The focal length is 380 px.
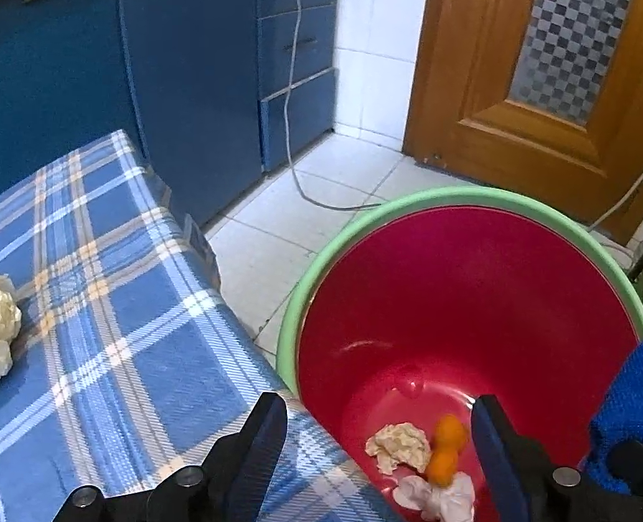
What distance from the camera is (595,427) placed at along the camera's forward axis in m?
0.110

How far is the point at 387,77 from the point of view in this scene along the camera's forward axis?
1158 mm

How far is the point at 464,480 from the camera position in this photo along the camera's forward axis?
31.6 cm

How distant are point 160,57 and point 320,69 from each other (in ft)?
2.079

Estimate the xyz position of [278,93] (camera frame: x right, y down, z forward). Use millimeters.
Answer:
(-135, -479, 1029)

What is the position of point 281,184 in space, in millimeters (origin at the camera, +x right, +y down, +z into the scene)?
(-127, -238, 1182)

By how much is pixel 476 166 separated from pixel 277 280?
0.716 meters

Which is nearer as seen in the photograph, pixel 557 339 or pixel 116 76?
pixel 557 339

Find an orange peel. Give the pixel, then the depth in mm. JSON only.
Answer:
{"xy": [447, 456], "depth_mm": 324}

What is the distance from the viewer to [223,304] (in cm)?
18.1

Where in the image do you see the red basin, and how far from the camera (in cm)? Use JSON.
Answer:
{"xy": [453, 280], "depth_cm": 31.0}

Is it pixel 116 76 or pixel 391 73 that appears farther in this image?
pixel 391 73

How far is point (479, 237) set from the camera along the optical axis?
0.897 ft

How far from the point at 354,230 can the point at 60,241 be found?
20.2 centimetres

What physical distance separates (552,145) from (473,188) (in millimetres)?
947

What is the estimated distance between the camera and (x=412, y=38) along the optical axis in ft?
3.379

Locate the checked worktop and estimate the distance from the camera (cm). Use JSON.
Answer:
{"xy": [99, 311], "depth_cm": 17.8}

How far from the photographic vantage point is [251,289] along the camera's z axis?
910 mm

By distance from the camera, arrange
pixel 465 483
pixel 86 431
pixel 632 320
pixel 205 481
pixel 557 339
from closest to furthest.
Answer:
pixel 205 481
pixel 86 431
pixel 632 320
pixel 557 339
pixel 465 483

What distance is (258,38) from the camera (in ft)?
2.784
